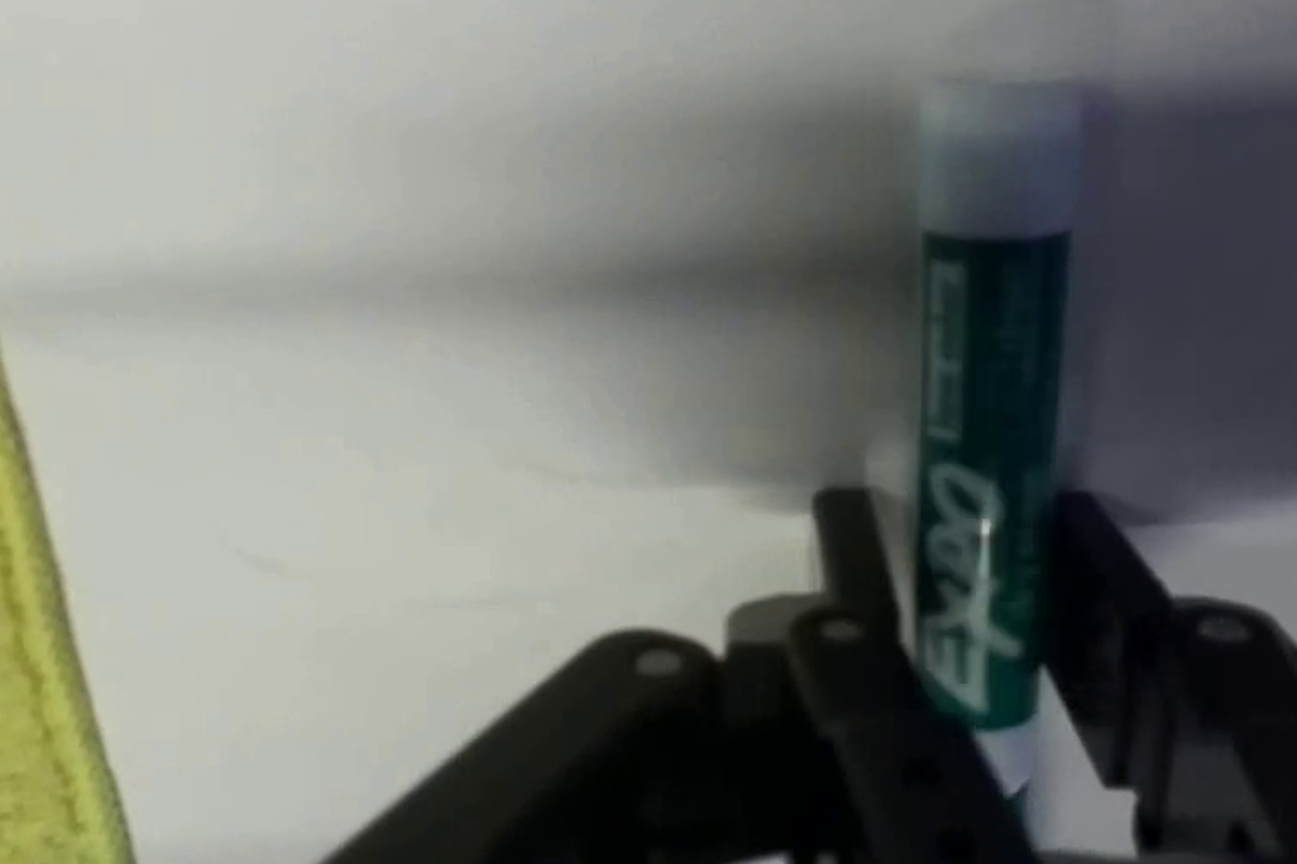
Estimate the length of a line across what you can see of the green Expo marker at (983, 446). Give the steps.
Physical size: about 1.8 cm
Opposite edges: (916, 443), (1057, 451)
Apparent size = sqrt((1057 - 916)^2 + (451 - 443)^2) = 141 px
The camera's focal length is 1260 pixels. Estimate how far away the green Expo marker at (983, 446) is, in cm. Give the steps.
Distance from the camera = focal length * physical size / apparent size = 1260 * 1.8 / 141 = 16.1 cm
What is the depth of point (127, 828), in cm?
19.8
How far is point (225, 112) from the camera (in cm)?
15.8
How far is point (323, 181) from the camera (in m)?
0.161
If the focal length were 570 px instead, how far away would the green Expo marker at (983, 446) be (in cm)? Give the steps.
Distance from the camera = focal length * physical size / apparent size = 570 * 1.8 / 141 = 7.3 cm
